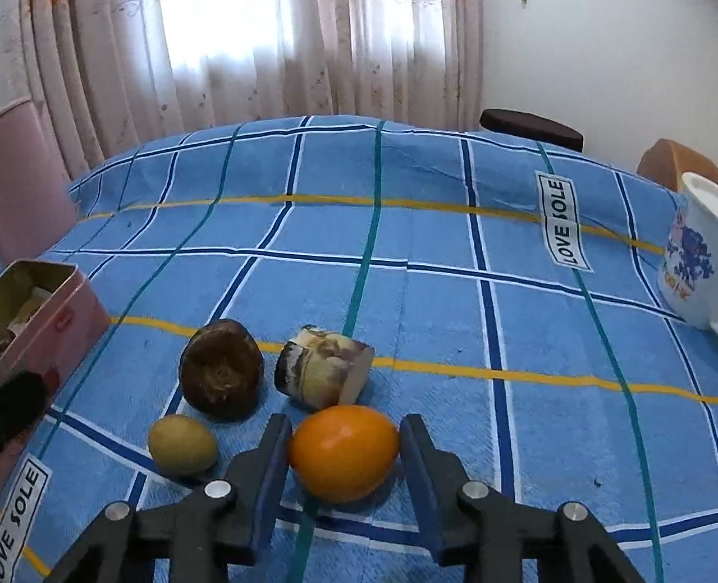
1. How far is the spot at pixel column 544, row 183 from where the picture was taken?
approx. 251 millimeters
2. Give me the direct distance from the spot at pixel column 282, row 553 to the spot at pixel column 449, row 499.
approx. 70 millimeters
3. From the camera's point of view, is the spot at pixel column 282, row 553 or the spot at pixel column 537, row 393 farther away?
the spot at pixel column 537, row 393
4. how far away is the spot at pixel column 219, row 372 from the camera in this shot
approx. 134 millimeters
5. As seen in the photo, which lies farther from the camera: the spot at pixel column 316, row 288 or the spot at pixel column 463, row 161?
the spot at pixel column 463, row 161
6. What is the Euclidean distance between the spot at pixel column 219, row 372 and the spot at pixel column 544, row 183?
approx. 276 millimeters
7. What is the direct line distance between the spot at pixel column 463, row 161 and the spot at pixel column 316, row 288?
approx. 169 millimeters
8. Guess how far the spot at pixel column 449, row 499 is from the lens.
approx. 69 millimeters
